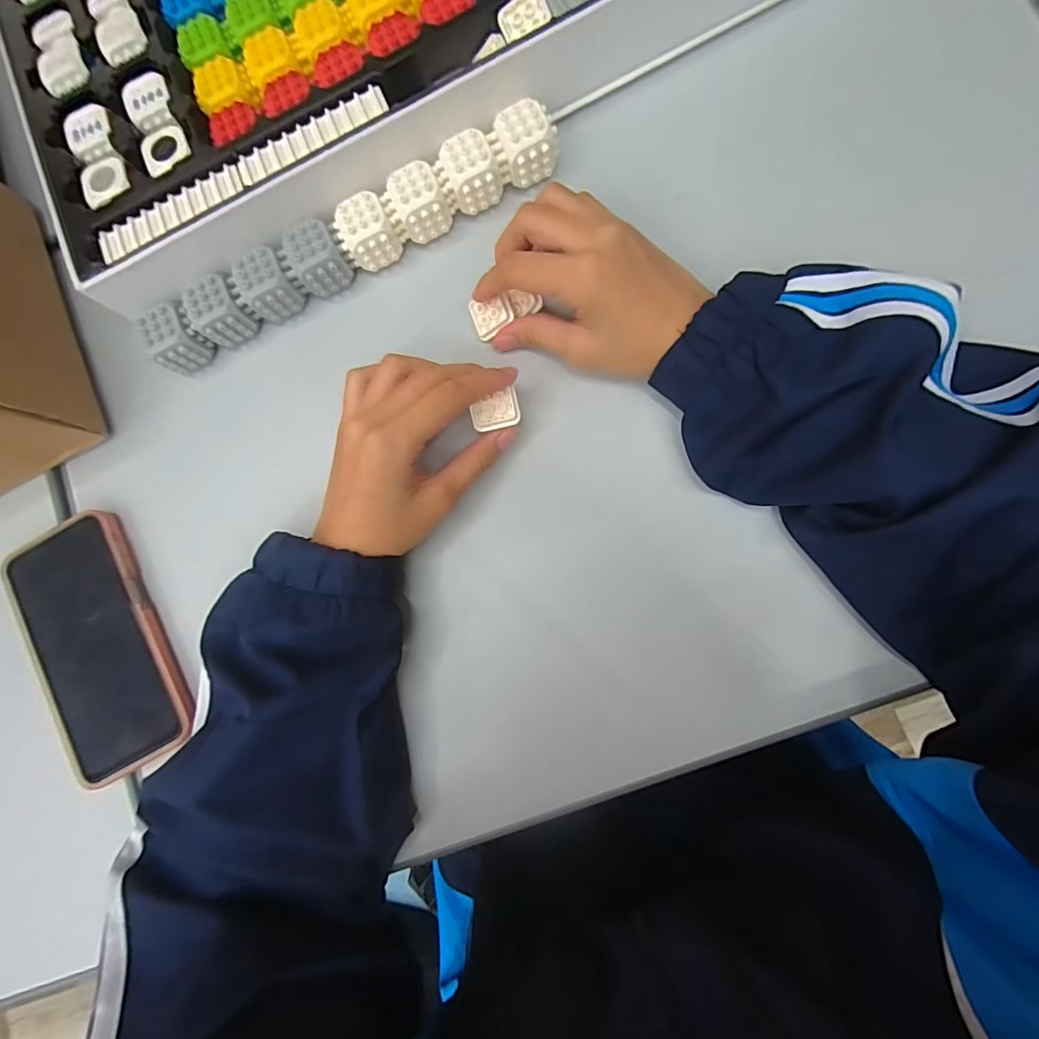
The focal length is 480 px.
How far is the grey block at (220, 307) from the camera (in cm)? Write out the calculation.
Edges: (194, 284), (242, 345)
Actual size across the line of sight: about 5.2 cm
Size in the image = sqrt((242 - 194)^2 + (345 - 284)^2) = 78 px
Distance from the camera = focal length * actual size / size in the image = 480 * 5.2 / 78 = 32.0 cm
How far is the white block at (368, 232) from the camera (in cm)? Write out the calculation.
Edges: (347, 198), (384, 269)
Actual size across the line of sight: about 5.1 cm
Size in the image = sqrt((384 - 347)^2 + (269 - 198)^2) = 80 px
Distance from the camera = focal length * actual size / size in the image = 480 * 5.1 / 80 = 30.6 cm
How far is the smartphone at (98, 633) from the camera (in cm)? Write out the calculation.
Edges: (51, 529), (146, 765)
Actual size across the line of sight: about 16.7 cm
Size in the image = sqrt((146 - 51)^2 + (765 - 529)^2) = 254 px
Distance from the camera = focal length * actual size / size in the image = 480 * 16.7 / 254 = 31.6 cm
